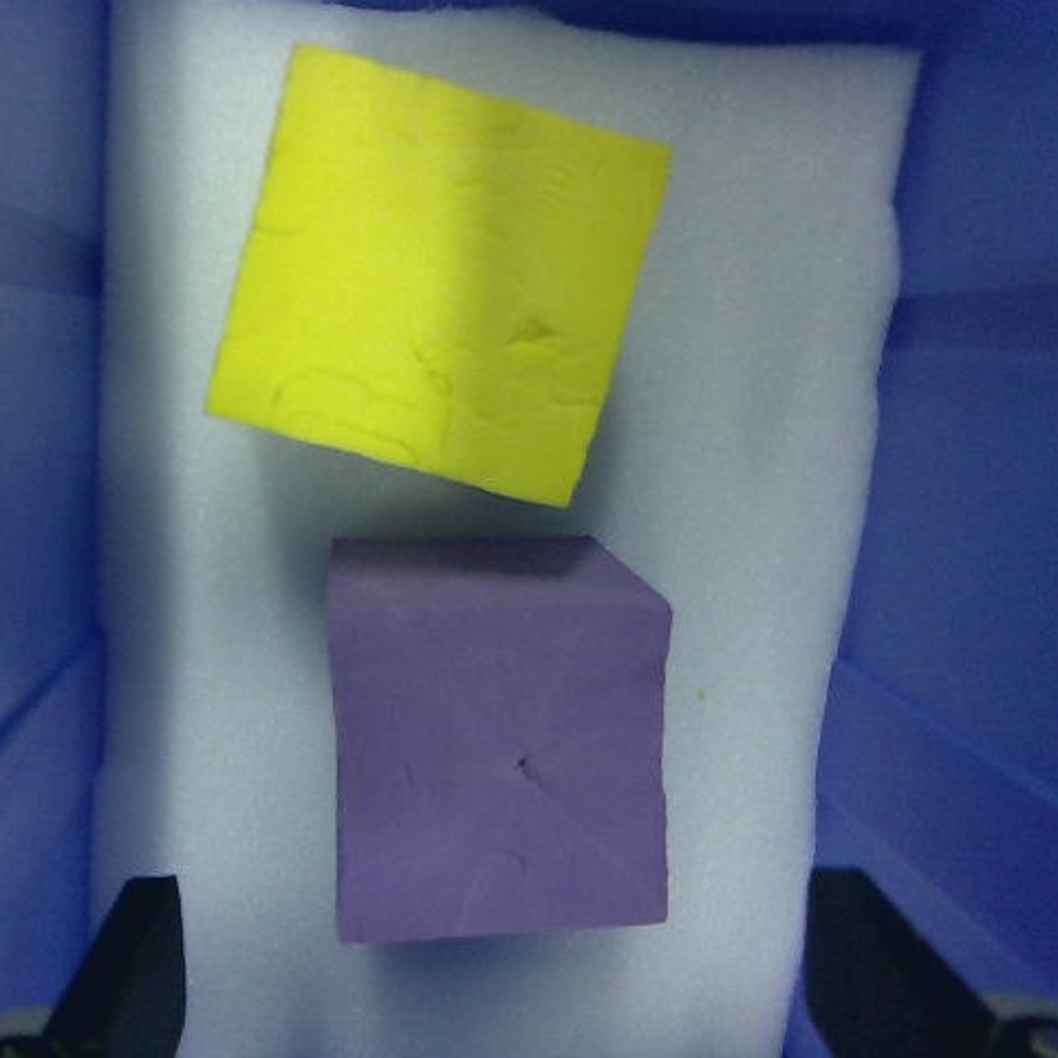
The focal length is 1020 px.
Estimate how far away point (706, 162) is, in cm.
21.9
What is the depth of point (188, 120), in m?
0.210
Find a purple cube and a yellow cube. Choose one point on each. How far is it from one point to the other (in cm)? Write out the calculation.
Purple cube: at (501, 739), depth ≈ 17.3 cm
Yellow cube: at (435, 274), depth ≈ 16.0 cm
Gap across the image ≈ 7.6 cm
Depth gap = 17.3 − 16.0 = 1.3 cm
Total distance = √(gap across the image² + depth gap²) = √(7.6² + 1.3²) = 7.7 cm
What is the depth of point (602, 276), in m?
0.161
